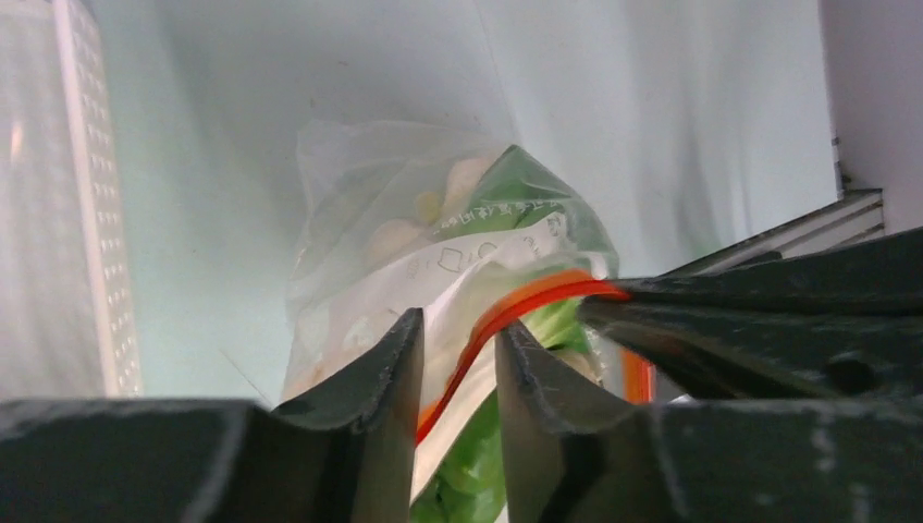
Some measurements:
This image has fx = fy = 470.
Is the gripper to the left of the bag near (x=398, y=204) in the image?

no

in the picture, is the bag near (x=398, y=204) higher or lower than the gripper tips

higher

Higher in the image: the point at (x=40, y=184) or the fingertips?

the point at (x=40, y=184)

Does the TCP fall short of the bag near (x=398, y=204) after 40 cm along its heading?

no

